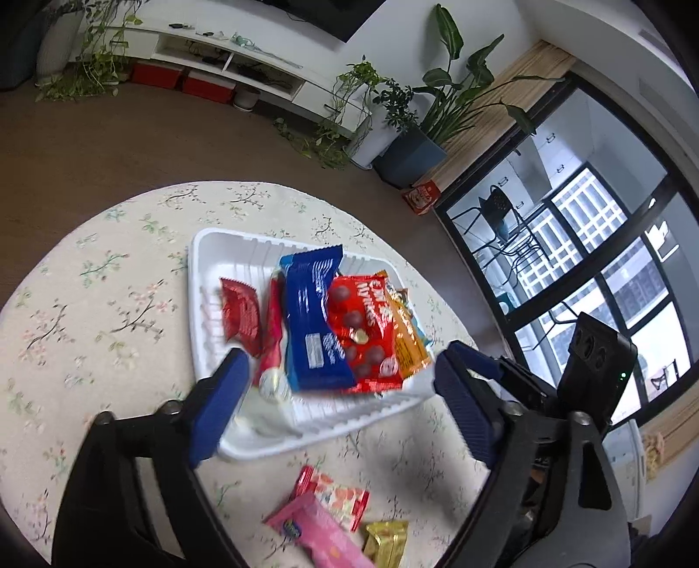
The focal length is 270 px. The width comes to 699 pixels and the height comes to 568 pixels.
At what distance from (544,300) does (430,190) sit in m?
1.57

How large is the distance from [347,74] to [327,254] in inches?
82.68

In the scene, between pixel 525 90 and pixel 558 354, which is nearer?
pixel 525 90

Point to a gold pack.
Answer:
[386,542]

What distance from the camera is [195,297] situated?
19.5 cm

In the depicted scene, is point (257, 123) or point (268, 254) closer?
point (268, 254)

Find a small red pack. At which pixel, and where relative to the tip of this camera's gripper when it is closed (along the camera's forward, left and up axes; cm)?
(240, 315), offset (9.6, 8.9, 0.5)

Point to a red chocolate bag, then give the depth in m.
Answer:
(364, 323), 0.246 m

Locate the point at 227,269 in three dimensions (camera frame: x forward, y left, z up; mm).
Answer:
(260, 116, 12)

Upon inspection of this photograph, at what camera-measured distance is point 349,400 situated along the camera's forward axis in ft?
0.85

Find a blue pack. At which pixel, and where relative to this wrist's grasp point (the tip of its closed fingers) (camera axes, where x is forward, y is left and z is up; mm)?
[312,315], offset (99, 24, 6)

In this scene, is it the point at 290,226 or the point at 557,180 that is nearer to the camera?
the point at 290,226

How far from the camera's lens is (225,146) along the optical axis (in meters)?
1.22

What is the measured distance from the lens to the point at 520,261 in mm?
2825

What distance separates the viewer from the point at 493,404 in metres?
0.07

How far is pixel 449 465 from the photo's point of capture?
27.6cm

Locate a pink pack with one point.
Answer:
[314,533]

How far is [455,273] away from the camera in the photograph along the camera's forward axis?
2.38 metres

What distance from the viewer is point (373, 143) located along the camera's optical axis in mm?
2222

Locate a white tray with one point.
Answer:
[205, 245]

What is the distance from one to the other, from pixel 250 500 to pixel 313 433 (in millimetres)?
80

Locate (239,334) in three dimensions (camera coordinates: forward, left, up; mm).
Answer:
(218, 87, -46)

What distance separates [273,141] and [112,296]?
5.479ft
